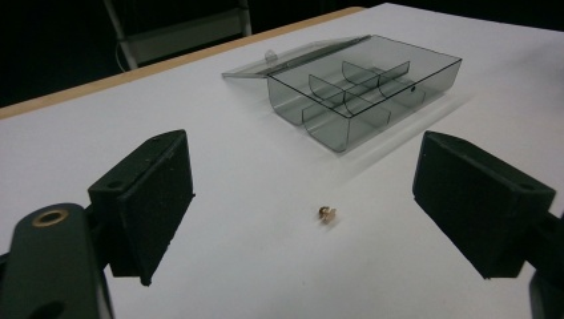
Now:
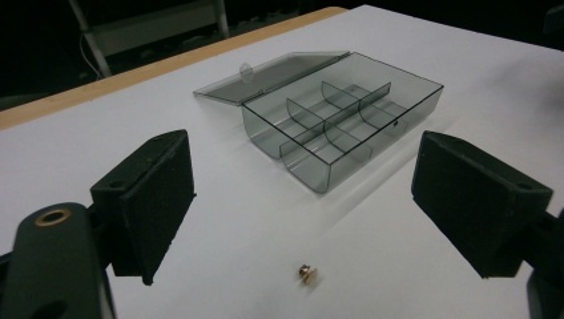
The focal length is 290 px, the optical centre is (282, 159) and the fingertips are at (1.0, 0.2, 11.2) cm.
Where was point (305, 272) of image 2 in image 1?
[324, 212]
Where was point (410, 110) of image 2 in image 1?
[428, 79]
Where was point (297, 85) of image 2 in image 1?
[319, 64]
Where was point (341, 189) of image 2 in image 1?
[359, 150]
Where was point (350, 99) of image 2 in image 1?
[370, 75]
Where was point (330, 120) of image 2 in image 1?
[350, 91]
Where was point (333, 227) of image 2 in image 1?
[351, 180]
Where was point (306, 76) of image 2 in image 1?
[328, 54]
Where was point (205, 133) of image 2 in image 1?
[231, 107]
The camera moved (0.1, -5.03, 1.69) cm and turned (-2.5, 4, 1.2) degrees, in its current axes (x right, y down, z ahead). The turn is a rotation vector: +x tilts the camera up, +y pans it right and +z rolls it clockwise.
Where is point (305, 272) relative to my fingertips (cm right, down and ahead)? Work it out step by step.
Same point in image 1: (324, 212)
Lens distortion: small
With the camera's turn undone = (324, 212) rotated by (2.5, -4, -1.2) degrees = (304, 198)
Parallax in y = 198 - 272 = -74 px
Pixels from centre = 198 - 159 = 39 px
Depth = (focal length × move down - pixels from centre × move ahead) / parallax = (290 × (-5.03) - 39 × 1.69) / (-74) = (-1458.7 - 65.91) / (-74) = -1524.61 / (-74) = 20.6 cm
Right of the camera = (x - centre x) × depth / focal length = (305 - 282) × 20.6 / 290 = 1.6 cm
Down from the camera = (y - centre y) × depth / focal length = (272 - 159) × 20.6 / 290 = 8.0 cm
Offset = (right, down, depth) - fingertips = (1.6, 8.0, 20.6) - (1.0, 0.2, 11.2) = (0.6, 7.8, 9.4) cm
If I closed now, would that point be between the fingertips? no
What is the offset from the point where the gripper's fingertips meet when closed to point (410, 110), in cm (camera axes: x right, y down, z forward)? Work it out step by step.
Same point in image 1: (428, 79)
Lens distortion: small
With the camera's turn undone = (428, 79) rotated by (2.5, -4, -1.2) degrees = (403, 65)
Parallax in y = 65 - 110 = -45 px
Pixels from centre = 65 - 159 = -94 px
Depth = (focal length × move down - pixels from centre × move ahead) / parallax = (290 × (-5.03) - (-94) × 1.69) / (-45) = (-1458.7 - (-158.86)) / (-45) = -1299.84 / (-45) = 28.9 cm
Right of the camera = (x - centre x) × depth / focal length = (410 - 282) × 28.9 / 290 = 12.8 cm
Down from the camera = (y - centre y) × depth / focal length = (110 - 159) × 28.9 / 290 = -4.9 cm
Offset = (right, down, depth) - fingertips = (12.8, -4.9, 28.9) - (1.0, 0.2, 11.2) = (11.8, -5.1, 17.7) cm
If I closed now, would that point be between the fingertips? no
